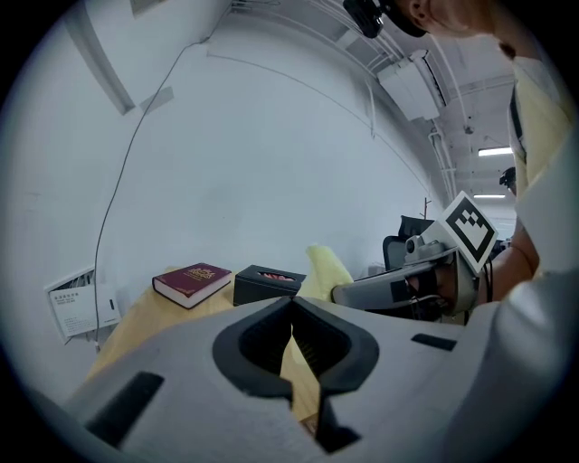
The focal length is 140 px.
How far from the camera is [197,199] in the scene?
22.81 inches

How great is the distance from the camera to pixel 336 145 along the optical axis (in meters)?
0.92

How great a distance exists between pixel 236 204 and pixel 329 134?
0.86 m

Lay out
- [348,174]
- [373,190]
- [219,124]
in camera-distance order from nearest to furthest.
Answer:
[219,124] → [348,174] → [373,190]

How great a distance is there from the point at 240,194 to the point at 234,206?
67mm

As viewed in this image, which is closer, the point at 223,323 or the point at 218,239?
the point at 223,323

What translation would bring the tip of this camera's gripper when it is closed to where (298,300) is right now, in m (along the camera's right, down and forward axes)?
(-0.001, 0.000, -0.012)

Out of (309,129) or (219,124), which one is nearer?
(219,124)

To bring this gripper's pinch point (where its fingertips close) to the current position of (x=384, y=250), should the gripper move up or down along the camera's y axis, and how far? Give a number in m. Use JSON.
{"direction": "down", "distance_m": 0.064}

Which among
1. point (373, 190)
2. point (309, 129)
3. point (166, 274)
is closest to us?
point (166, 274)

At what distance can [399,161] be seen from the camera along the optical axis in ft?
4.59

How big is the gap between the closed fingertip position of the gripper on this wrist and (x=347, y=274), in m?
0.07

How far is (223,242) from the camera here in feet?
2.12

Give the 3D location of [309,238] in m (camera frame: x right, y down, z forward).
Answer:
(0.130, 0.046, 0.866)

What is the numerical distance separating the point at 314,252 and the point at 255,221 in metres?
0.60

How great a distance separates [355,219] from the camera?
1.05 meters

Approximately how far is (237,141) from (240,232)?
0.50m

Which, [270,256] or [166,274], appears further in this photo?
[270,256]

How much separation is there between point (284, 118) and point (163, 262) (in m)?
1.07

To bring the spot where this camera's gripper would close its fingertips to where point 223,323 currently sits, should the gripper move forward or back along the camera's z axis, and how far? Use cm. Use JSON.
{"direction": "back", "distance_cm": 4.9}

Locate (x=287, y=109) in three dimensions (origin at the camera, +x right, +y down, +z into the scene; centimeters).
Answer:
(-1.5, -80.6, 73.0)

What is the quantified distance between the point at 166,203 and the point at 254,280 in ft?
1.91

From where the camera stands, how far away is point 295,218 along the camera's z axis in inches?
31.99

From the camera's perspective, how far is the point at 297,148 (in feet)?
2.57

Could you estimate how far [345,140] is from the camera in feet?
3.13

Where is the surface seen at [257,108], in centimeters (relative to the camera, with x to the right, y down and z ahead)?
(-19.4, -74.0, 65.1)

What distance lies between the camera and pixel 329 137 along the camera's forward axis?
886mm
